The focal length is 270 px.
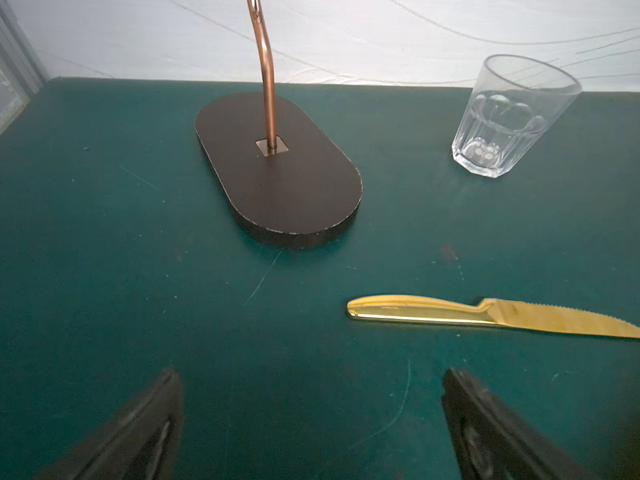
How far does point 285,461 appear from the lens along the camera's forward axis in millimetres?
136

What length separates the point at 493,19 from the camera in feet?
1.217

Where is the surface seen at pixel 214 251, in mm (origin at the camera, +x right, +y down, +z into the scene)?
(-81, 8, 205)

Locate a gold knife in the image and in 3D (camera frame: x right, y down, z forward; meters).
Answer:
(493,317), at (0.122, 0.051, 0.191)

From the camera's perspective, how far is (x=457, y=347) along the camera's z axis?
178mm

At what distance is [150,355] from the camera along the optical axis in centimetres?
15.8

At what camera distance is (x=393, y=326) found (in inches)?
7.20

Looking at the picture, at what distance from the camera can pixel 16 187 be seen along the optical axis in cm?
22.6

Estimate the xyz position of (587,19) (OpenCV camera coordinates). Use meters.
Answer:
(0.390, -0.302, 0.390)

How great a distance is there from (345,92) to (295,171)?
207 millimetres

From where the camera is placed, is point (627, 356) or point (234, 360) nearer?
point (234, 360)

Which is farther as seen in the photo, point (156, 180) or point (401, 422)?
point (156, 180)

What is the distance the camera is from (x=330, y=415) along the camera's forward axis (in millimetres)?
149

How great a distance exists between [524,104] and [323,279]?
0.734 feet

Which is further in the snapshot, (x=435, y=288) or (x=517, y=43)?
(x=517, y=43)

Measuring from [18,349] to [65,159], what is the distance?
0.578ft

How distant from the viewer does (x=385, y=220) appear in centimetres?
24.0

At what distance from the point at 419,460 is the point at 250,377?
0.098m

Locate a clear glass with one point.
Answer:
(512, 118)
